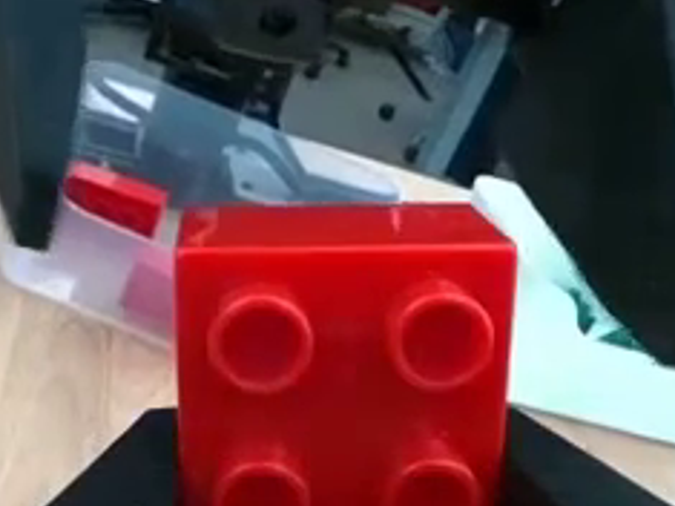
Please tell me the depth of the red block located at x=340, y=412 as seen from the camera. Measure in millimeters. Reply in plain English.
The red block located at x=340, y=412 has a depth from the camera of 89 mm.
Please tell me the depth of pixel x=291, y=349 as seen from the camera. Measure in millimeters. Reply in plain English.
The depth of pixel x=291, y=349 is 86 mm.
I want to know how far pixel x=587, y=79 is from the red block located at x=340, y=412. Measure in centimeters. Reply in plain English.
Pixel x=587, y=79 and the red block located at x=340, y=412 sit about 7.5 cm from each other.
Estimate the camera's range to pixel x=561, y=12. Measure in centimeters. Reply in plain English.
The distance between the lens and pixel x=561, y=12 is 15.5 cm.
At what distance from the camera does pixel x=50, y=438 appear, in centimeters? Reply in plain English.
The depth of pixel x=50, y=438 is 35.7 cm.
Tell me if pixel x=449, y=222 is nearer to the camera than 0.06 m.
no
